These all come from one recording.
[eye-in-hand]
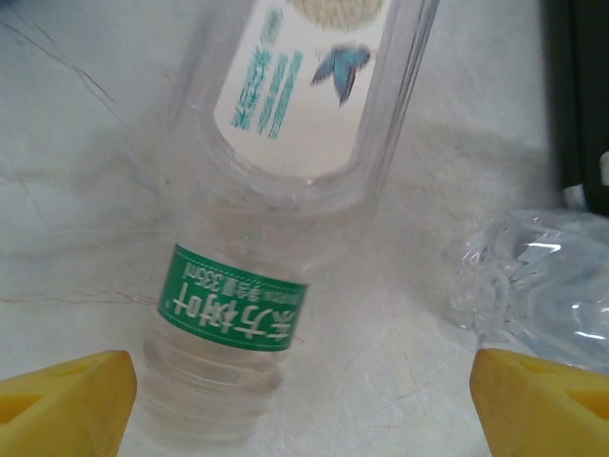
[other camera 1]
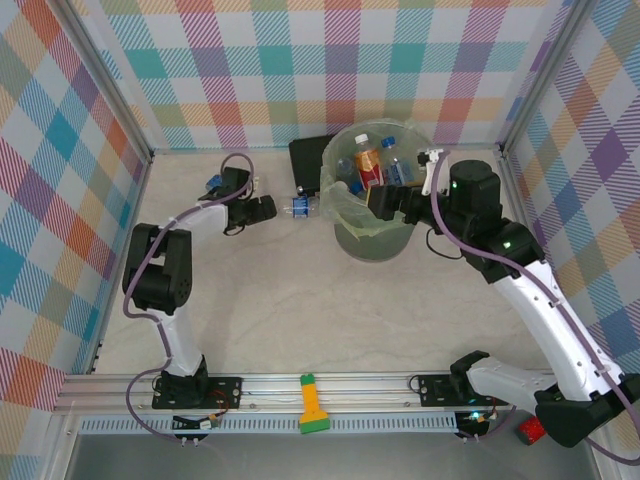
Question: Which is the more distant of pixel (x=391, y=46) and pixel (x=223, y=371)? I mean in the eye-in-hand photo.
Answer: Pixel (x=391, y=46).

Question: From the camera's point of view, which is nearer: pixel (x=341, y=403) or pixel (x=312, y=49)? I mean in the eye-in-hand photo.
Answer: Pixel (x=312, y=49).

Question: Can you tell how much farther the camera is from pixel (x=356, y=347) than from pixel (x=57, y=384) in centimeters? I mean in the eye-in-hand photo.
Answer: Approx. 7.0 centimetres.

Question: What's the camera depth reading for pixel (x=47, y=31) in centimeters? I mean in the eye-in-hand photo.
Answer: Approx. 12.3 centimetres.

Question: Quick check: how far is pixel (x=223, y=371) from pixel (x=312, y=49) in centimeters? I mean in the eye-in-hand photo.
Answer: Approx. 10.5 centimetres.

